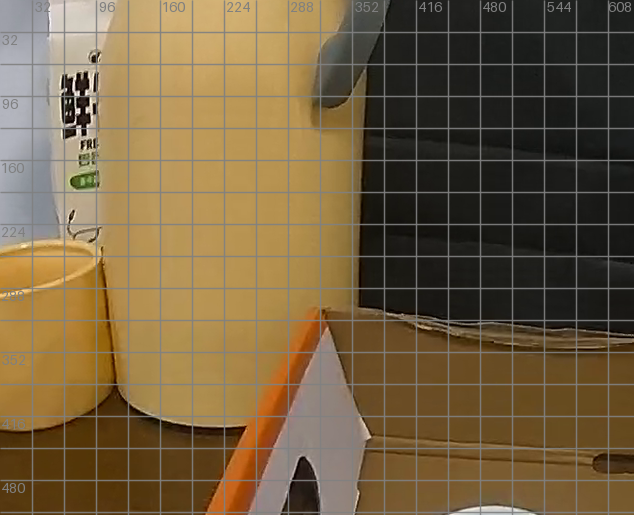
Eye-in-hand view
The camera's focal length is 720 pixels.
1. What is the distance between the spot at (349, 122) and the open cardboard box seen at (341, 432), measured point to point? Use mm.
145 mm.
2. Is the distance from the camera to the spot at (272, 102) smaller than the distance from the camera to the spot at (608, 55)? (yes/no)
Yes.
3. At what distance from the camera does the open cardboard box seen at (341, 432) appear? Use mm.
296 mm.
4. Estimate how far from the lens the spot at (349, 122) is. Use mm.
342 mm.
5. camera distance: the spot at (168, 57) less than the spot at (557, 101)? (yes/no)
Yes.
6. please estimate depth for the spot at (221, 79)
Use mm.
309 mm.
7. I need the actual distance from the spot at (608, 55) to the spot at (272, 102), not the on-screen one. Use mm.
215 mm.
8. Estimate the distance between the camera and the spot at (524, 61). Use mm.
415 mm.
